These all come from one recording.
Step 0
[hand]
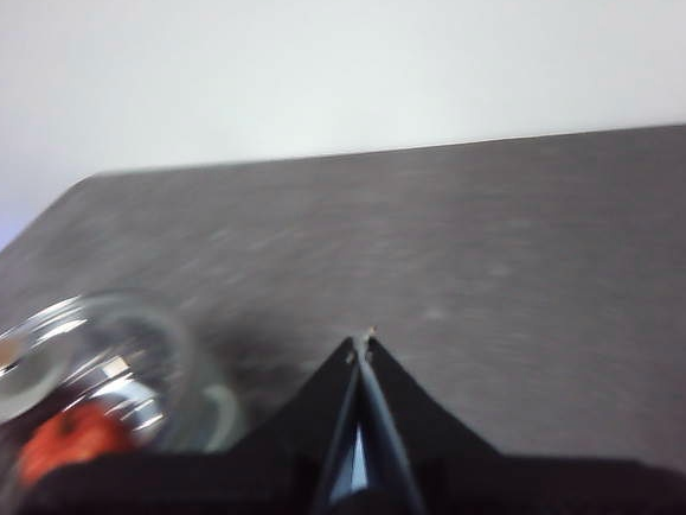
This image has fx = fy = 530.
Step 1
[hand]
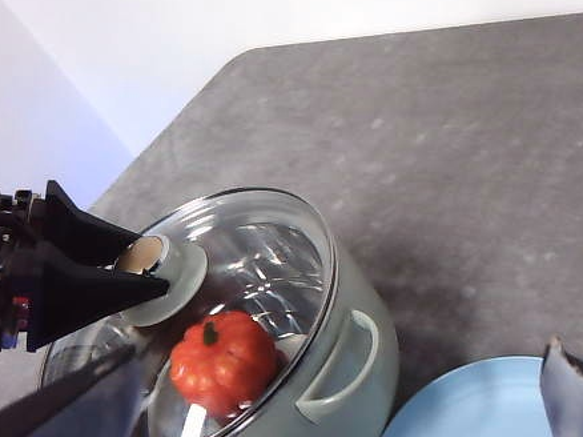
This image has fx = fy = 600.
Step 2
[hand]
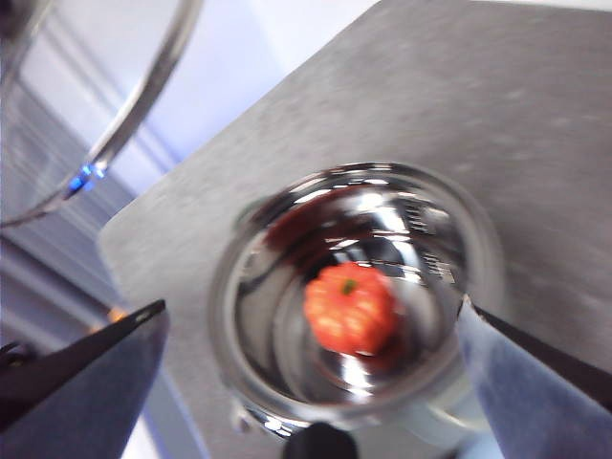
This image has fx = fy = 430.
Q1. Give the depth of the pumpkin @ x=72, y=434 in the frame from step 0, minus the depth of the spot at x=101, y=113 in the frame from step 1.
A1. -1135 millimetres

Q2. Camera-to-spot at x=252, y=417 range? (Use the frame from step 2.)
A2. 311 millimetres

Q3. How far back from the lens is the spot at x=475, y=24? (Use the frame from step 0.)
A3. 671 millimetres

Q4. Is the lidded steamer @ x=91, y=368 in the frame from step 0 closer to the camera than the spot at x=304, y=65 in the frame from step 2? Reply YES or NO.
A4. YES

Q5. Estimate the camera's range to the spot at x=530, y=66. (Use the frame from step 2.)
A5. 587 millimetres

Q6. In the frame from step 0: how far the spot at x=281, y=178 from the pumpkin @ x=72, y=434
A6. 510 millimetres

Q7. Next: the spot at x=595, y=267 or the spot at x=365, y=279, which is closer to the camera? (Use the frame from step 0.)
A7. the spot at x=595, y=267

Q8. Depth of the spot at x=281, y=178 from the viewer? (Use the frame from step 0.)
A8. 847 millimetres

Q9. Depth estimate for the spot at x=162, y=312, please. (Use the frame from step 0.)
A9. 459 millimetres

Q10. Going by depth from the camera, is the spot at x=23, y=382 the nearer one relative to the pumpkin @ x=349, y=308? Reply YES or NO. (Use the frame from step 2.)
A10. YES

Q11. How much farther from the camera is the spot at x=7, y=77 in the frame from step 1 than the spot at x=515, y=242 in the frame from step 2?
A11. 932 millimetres

